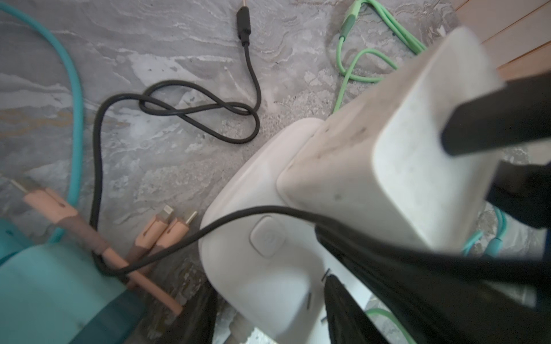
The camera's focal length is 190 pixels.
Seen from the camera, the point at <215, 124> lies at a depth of 0.123 m.
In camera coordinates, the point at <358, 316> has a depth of 0.067 m.
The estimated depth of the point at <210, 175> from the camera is 0.117 m.
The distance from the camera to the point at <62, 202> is 0.077 m.
